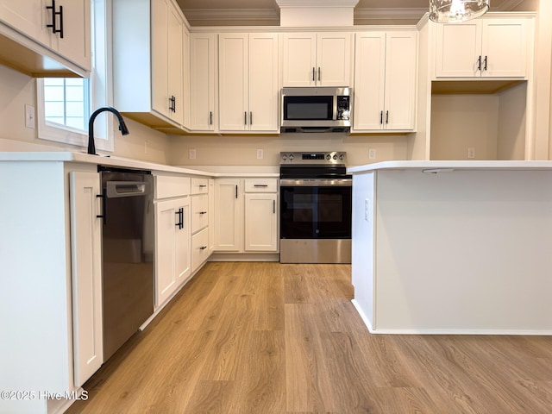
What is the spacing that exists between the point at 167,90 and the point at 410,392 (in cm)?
268

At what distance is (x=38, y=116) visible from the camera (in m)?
1.71

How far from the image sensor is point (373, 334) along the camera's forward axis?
70.6 inches

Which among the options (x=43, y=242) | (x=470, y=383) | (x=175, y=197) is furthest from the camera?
(x=175, y=197)

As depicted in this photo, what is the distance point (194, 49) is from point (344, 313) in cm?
295

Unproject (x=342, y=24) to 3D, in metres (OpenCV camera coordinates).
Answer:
(0.69, -1.88, 3.49)

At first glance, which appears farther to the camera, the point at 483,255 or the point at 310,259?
the point at 310,259

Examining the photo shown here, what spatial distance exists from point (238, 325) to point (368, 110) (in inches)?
102

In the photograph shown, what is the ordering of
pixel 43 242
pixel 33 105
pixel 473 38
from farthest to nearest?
pixel 473 38 > pixel 33 105 > pixel 43 242

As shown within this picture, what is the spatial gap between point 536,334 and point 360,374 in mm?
1092

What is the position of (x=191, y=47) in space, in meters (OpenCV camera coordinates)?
(-0.86, -1.64, 3.47)

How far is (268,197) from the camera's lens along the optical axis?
3.46 m

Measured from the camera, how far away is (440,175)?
1765mm

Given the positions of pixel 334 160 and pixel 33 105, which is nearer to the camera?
pixel 33 105

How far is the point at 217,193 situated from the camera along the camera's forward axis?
136 inches

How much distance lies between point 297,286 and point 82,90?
207 centimetres

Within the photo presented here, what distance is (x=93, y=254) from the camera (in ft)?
3.92

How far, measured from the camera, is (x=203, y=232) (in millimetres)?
3023

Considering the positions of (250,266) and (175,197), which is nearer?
(175,197)

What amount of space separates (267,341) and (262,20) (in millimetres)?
3557

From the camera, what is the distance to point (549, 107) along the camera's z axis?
10.4ft

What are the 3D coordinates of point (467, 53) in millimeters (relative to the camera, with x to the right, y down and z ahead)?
(1847, -1482, 3262)

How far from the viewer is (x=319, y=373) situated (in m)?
1.42
